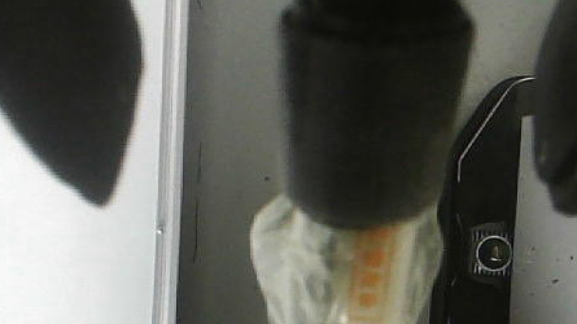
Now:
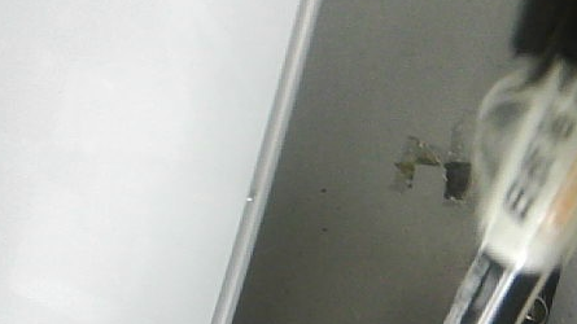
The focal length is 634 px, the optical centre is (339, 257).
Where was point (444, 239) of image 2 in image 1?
hidden
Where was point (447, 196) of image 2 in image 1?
hidden
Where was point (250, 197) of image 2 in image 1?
[160, 229]
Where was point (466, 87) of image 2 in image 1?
hidden
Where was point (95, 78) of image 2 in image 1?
out of view
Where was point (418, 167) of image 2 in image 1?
hidden
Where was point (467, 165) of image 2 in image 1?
hidden
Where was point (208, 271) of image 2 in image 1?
[133, 317]
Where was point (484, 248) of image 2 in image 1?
moved
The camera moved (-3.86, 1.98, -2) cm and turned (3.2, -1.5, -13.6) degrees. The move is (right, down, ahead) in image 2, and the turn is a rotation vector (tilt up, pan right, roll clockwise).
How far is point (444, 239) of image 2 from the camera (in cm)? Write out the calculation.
Same point in image 1: hidden, so can't triangulate
Estimated depth ≈ 107.7 cm
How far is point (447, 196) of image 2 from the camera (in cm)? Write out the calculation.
Same point in image 1: hidden, so can't triangulate
Estimated depth ≈ 107.9 cm
